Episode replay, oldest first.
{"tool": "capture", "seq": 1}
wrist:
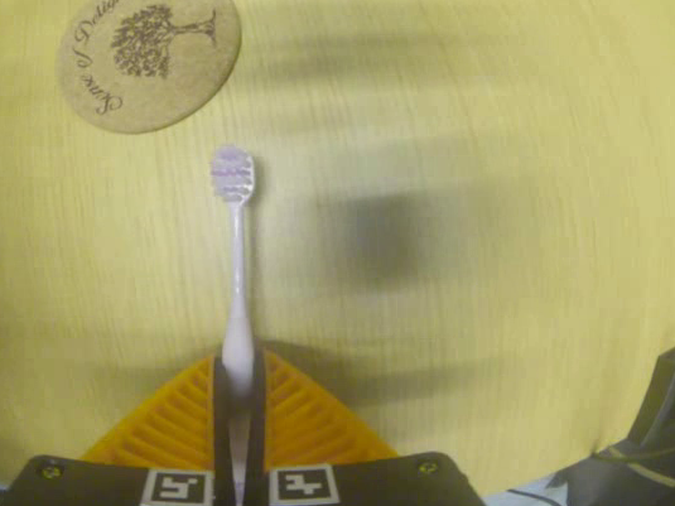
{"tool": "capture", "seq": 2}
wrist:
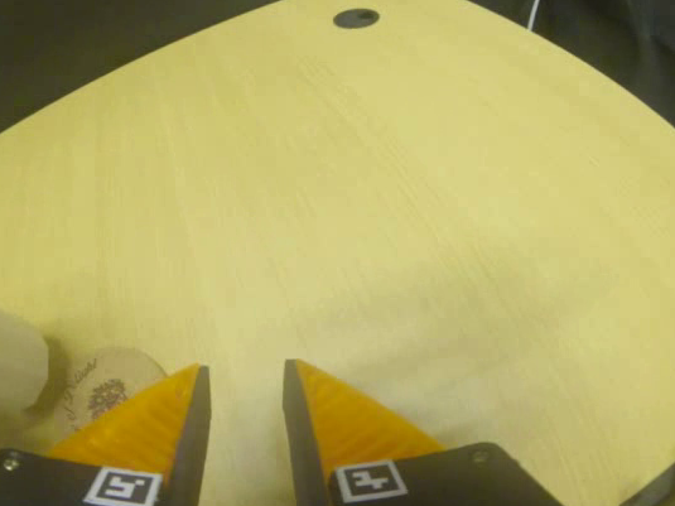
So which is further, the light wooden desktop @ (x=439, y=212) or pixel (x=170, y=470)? the light wooden desktop @ (x=439, y=212)
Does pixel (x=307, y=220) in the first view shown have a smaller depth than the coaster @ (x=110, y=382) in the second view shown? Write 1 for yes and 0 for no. 1
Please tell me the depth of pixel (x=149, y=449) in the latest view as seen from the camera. 88 mm
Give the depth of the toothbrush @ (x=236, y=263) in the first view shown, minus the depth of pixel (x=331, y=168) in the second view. -138 mm
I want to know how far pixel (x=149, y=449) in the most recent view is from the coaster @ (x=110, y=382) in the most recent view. 151 mm
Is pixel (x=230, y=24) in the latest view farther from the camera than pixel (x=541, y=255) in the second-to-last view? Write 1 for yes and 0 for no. 1
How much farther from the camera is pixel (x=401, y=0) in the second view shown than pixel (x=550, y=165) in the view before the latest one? 258 mm
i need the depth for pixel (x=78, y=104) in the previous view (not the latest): 140 mm
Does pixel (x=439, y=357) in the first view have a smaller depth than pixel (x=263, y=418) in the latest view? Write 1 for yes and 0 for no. 1
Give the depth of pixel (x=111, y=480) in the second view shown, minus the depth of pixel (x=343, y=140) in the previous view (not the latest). -85 mm
